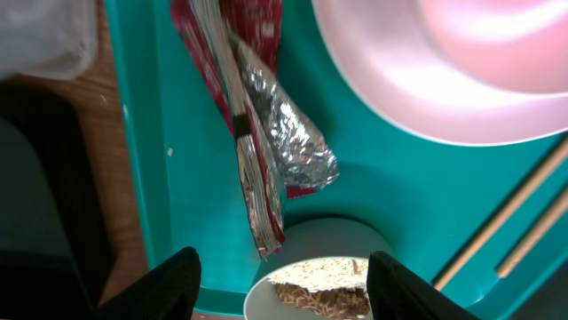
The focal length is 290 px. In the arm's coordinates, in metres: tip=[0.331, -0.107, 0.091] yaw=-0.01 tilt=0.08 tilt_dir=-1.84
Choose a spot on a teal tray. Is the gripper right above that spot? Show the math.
Teal tray: at (422, 188)
Where the gripper would land: (285, 174)
Gap right in the picture ≈ 0.092 m
Gap up in the picture ≈ -0.034 m
Picture right, in the arm's axes = (cos(yaw), sin(yaw)) = (cos(-0.01), sin(-0.01)) = (1.000, -0.010)
Picture up, in the arm's axes = (-sin(yaw), cos(yaw)) = (0.010, 1.000)
Move = gap right * picture right + gap up * picture up = 0.092 * (1.000, -0.010) + (-0.034) * (0.010, 1.000) = (0.092, -0.035) m
Goal = tip + move = (0.331, -0.107) + (0.092, -0.035) = (0.423, -0.142) m
Length of the move = sqrt(0.092^2 + (-0.035)^2) = 0.098 m
Lined up (within 0.02 m)? 0.098 >= 0.02, so no
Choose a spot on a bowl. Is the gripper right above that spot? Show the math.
Bowl: at (328, 238)
Where the gripper would land: (285, 174)
Gap right in the picture ≈ 0.029 m
Gap up in the picture ≈ -0.059 m
Picture right, in the arm's axes = (cos(yaw), sin(yaw)) = (cos(-0.01), sin(-0.01)) = (1.000, -0.010)
Picture up, in the arm's axes = (-sin(yaw), cos(yaw)) = (0.010, 1.000)
Move = gap right * picture right + gap up * picture up = 0.029 * (1.000, -0.010) + (-0.059) * (0.010, 1.000) = (0.028, -0.059) m
Goal = tip + move = (0.331, -0.107) + (0.028, -0.059) = (0.359, -0.166) m
Length of the move = sqrt(0.028^2 + (-0.059)^2) = 0.065 m
Lined up (within 0.02 m)? 0.065 >= 0.02, so no
